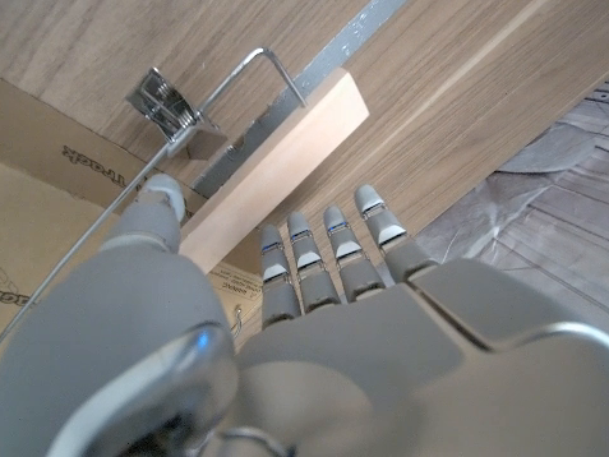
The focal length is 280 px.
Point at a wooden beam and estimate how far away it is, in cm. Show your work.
Pixel: (322, 124)
Edge pixels: (254, 153), (292, 191)
Size in pixels = √((292 − 254)² + (191 − 153)²) = 54 px
Actual size ≈ 2.9 cm
Distance = focal length × actual size ÷ size in pixels = 280 × 2.9 ÷ 54 = 15.0 cm
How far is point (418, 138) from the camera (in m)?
0.29
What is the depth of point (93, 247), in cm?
15.5
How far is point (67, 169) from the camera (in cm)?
14.1
